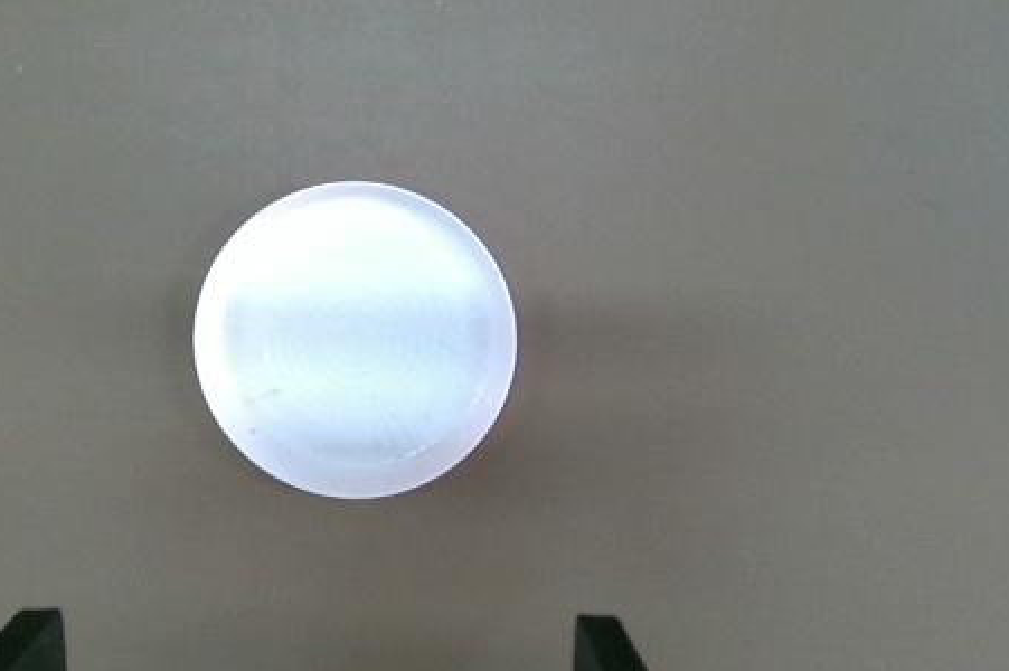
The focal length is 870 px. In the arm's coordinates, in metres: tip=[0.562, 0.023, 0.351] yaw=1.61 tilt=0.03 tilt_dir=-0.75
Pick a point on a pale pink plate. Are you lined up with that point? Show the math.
Pale pink plate: at (352, 336)
Where the gripper would land: (375, 340)
Offset right in the picture ≈ -0.014 m
Offset up in the picture ≈ 0.002 m
Picture right, in the arm's axes = (cos(yaw), sin(yaw)) = (cos(1.61), sin(1.61)) = (-0.039, 0.999)
Picture up, in the arm's axes = (-sin(yaw), cos(yaw)) = (-0.999, -0.039)
Move = offset right × picture right + offset up × picture up = -0.014 × (-0.039, 0.999) + 0.002 × (-0.999, -0.039) = (-0.001, -0.014) m
Target = tip + move = (0.562, 0.023) + (-0.001, -0.014) = (0.561, 0.009) m
Distance to move = √((-0.001)² + (-0.014)²) = 0.014 m
Lined up (within 0.02 m)? 0.014 < 0.02, so yes
